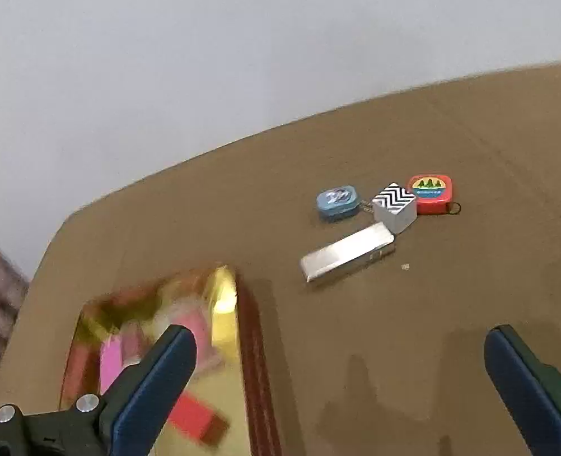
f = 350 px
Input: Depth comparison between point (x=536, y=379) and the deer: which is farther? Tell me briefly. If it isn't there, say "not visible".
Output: not visible
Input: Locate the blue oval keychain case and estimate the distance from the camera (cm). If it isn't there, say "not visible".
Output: (x=339, y=202), 36 cm
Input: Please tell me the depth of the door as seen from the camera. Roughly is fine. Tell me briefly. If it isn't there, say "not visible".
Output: not visible
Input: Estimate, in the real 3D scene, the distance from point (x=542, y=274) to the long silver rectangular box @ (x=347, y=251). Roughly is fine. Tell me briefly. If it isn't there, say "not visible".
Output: Between point (x=542, y=274) and the long silver rectangular box @ (x=347, y=251), the distance is 18 cm.
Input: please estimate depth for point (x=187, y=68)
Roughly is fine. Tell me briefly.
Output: Point (x=187, y=68) lies at roughly 51 cm from the camera.
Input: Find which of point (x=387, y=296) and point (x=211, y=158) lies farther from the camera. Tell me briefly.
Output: When point (x=387, y=296) and point (x=211, y=158) are compared by camera distance, the farther is point (x=211, y=158).
